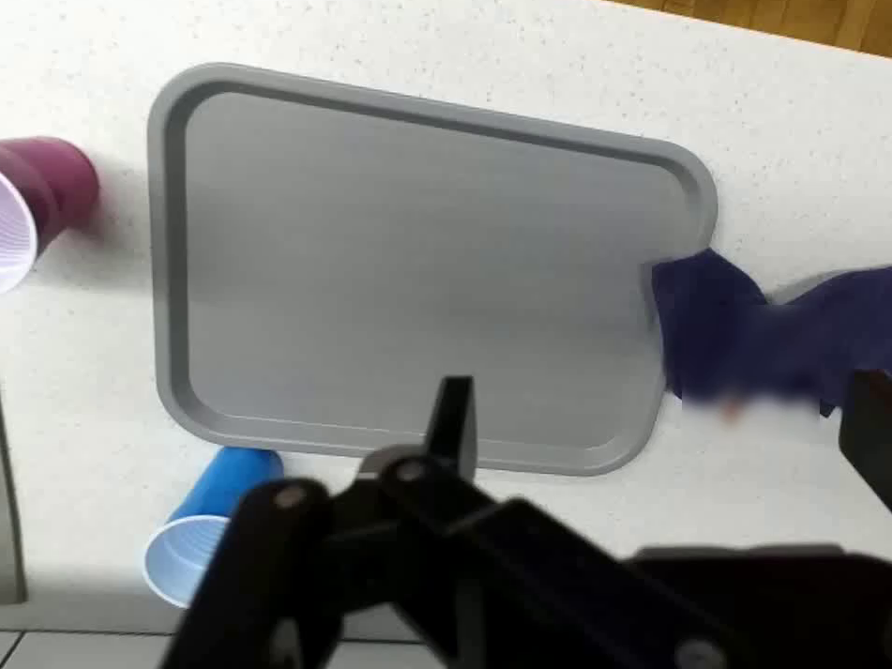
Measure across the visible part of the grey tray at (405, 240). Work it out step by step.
True size ≈ 40.0 cm
Edge pixels: (152, 241), (657, 331)
Size in the image = sqrt((657 - 152)^2 + (331 - 241)^2) = 513 px
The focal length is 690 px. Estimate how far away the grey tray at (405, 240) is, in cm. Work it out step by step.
Distance = focal length * true size / size in the image = 690 * 40.0 / 513 = 53.8 cm
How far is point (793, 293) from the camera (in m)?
0.585
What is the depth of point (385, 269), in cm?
54.1
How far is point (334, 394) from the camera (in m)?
0.585
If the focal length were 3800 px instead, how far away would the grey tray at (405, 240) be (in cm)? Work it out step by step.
Distance = focal length * true size / size in the image = 3800 * 40.0 / 513 = 296.3 cm
